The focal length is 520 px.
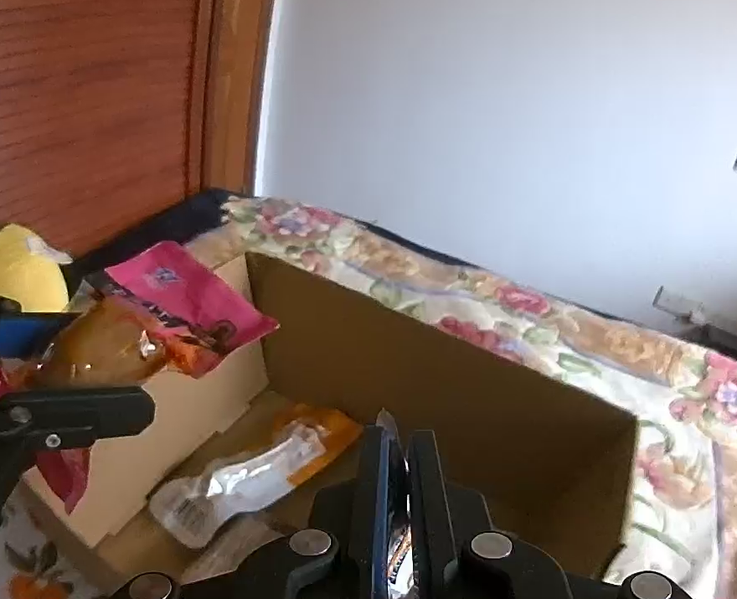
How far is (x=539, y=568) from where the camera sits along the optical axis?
6.8cm

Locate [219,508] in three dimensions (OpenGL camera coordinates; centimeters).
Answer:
(-9.7, -13.3, -30.2)

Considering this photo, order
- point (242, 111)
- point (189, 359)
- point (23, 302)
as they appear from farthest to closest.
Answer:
1. point (242, 111)
2. point (23, 302)
3. point (189, 359)

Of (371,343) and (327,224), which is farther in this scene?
(327,224)

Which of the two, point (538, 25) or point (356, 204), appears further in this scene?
point (356, 204)

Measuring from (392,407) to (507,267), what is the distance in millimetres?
1714

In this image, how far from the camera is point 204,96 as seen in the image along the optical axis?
1.060 meters

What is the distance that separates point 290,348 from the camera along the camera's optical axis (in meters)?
0.401

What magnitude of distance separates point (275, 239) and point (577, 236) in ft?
3.898

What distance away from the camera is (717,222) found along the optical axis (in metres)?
1.518

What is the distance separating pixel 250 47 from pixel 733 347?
2.215 meters

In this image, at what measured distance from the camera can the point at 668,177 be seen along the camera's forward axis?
60.93 inches

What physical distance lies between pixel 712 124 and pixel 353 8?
140.1 centimetres

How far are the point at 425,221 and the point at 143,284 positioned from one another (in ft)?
6.300

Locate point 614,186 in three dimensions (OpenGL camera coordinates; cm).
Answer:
(87.1, 40.7, -165.7)

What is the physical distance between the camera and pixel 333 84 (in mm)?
1977

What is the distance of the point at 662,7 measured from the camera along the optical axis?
130.2 cm

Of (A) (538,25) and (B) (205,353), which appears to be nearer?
(B) (205,353)

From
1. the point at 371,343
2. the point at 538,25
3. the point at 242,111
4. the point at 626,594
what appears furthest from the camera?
the point at 242,111

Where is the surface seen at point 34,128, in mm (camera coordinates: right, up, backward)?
(-574, 292, -712)

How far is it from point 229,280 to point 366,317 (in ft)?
0.346

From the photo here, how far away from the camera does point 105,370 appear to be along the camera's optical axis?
157 millimetres

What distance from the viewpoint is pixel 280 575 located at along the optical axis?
0.228ft
